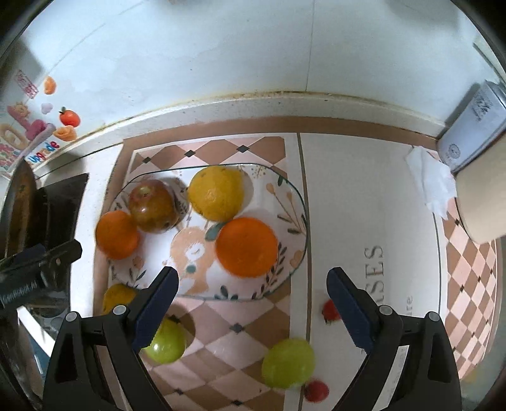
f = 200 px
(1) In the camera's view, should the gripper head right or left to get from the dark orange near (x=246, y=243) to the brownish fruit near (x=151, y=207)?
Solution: left
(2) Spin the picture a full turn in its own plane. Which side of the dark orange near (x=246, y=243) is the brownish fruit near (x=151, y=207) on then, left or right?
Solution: left
